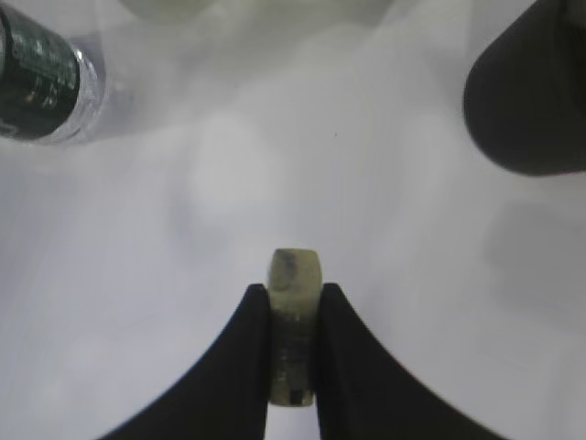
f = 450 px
farther from lens, the eraser at x=293, y=313 or the spot at x=188, y=71 - the spot at x=188, y=71
camera depth of the spot at x=417, y=144 - 25.0 cm
the spot at x=242, y=329 depth estimate - 9.1 cm
Euclidean distance the spot at x=463, y=380 to the spot at x=242, y=329 - 20.2 cm
line length the eraser at x=293, y=313 to the spot at x=417, y=144 - 17.3 cm
